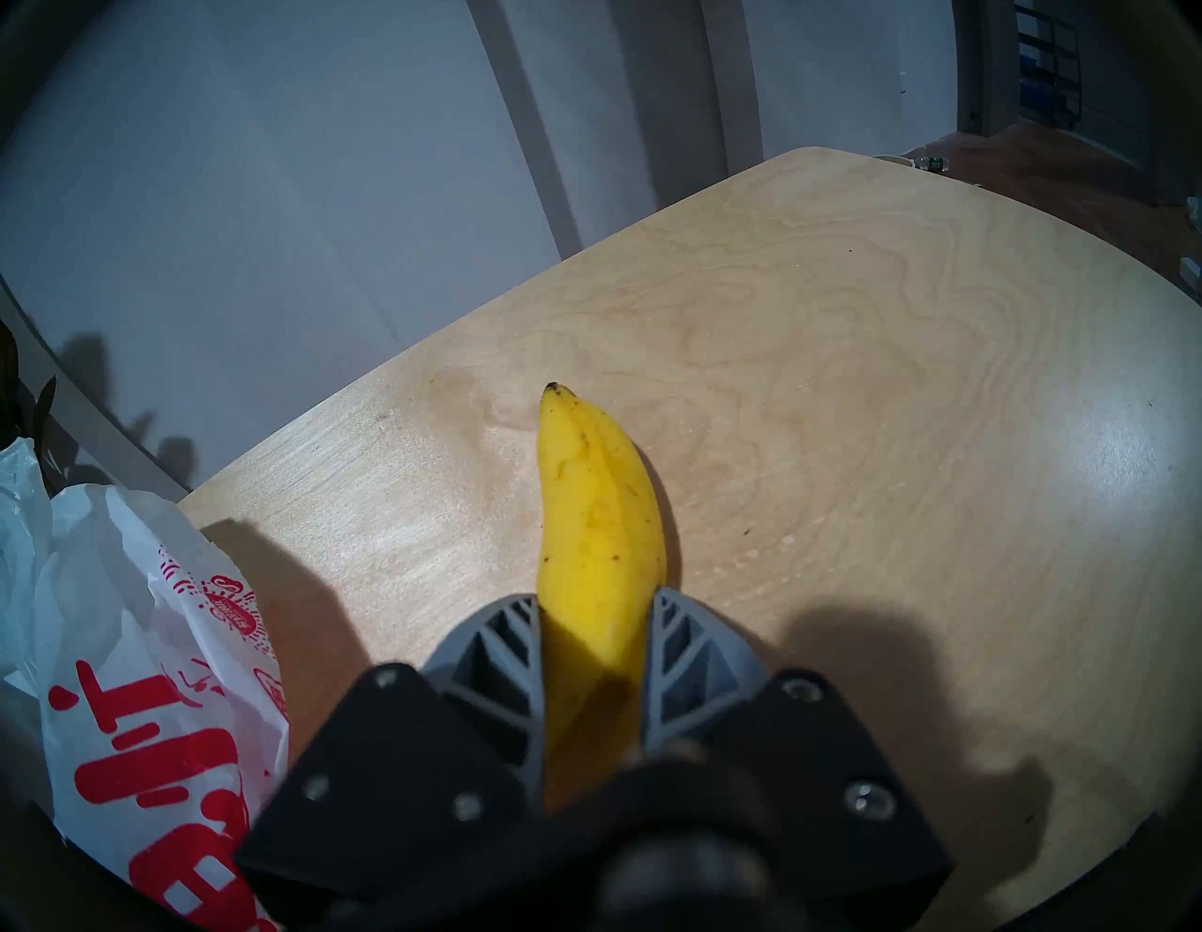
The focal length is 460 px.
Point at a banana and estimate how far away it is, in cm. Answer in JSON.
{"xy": [603, 561], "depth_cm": 11.0}
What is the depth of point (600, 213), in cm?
142.9
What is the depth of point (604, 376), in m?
0.21
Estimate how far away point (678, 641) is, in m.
0.10
